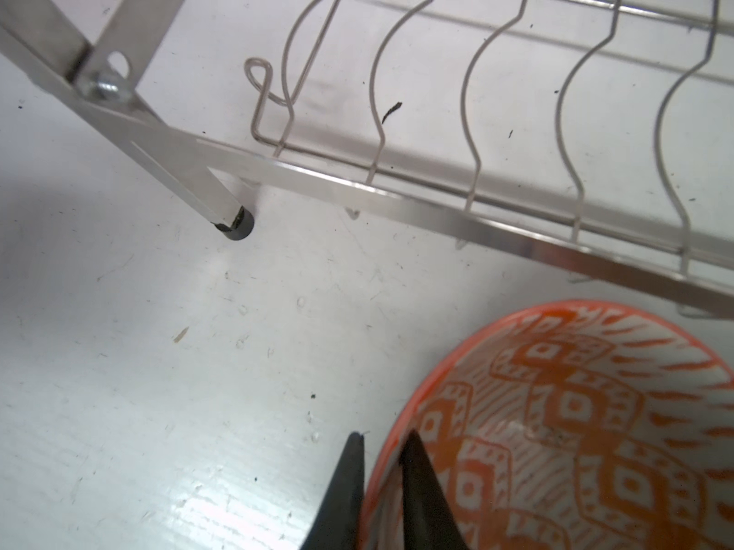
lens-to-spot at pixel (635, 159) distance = 0.15 m
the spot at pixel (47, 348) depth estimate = 0.15 m
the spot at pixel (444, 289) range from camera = 0.14 m
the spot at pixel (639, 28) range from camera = 0.16 m
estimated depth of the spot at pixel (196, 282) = 0.15 m
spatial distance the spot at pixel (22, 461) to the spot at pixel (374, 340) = 0.16 m
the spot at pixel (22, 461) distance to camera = 0.14 m
